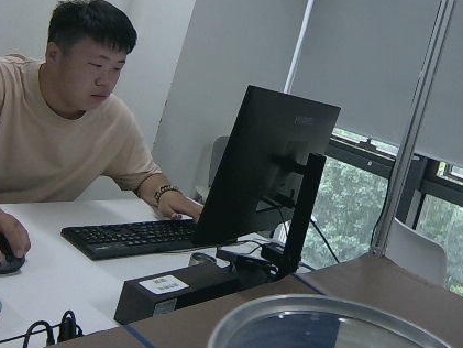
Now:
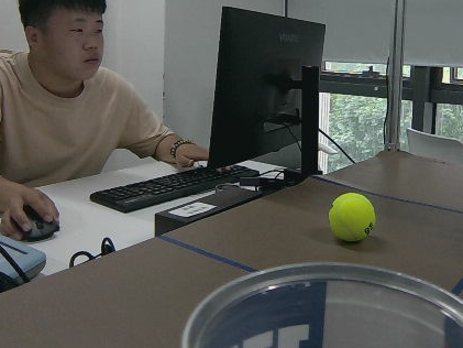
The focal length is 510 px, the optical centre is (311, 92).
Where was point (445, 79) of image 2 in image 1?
[439, 173]
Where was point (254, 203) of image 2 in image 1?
[229, 299]
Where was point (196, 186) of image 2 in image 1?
[171, 244]
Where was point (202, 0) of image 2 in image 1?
[223, 37]
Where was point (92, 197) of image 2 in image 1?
[64, 232]
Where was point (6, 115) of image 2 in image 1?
[0, 121]
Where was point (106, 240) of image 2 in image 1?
[68, 313]
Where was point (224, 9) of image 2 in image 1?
[251, 88]
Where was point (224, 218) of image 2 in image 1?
[196, 318]
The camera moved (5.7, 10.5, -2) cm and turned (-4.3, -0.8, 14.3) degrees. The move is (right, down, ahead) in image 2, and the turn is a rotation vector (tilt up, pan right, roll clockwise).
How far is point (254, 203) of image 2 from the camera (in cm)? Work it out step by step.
In image 1: (229, 299)
Lens distortion: small
With the camera's turn undone = (229, 299) rotated by (4.3, 0.8, -14.3) degrees = (286, 268)
Shift in y = 268 − 203 = 65 px
Pixels from centre = 268 − 92 = 176 px
Depth = (focal length × move down − pixels from centre × move ahead) / shift = (510 × 10.5 − 176 × (-2)) / 65 = (5355 − (-352)) / 65 = 5707 / 65 = 87.8 cm
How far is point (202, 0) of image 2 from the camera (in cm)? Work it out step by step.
In image 1: (223, 37)
Lens distortion: small
With the camera's turn undone = (223, 37) rotated by (4.3, 0.8, -14.3) degrees = (214, 21)
Shift in y = 21 − 0 = 21 px
Pixels from centre = 21 − 92 = -71 px
Depth = (focal length × move down − pixels from centre × move ahead) / shift = (510 × 10.5 − (-71) × (-2)) / 21 = (5355 − 142) / 21 = 5213 / 21 = 248.2 cm
